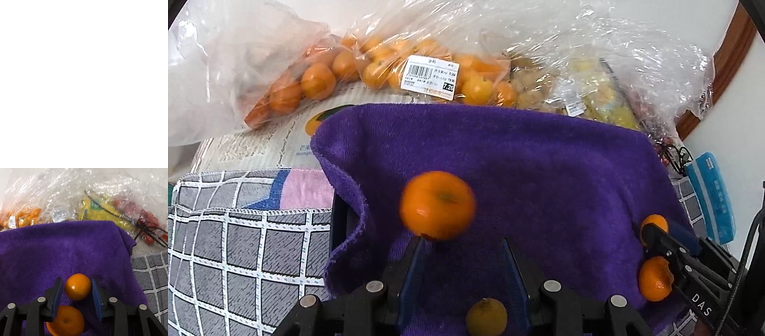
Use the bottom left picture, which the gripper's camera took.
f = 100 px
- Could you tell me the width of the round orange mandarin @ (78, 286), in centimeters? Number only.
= 3.1
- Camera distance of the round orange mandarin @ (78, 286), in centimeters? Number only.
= 10.3
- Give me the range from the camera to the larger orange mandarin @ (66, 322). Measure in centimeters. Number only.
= 8.5
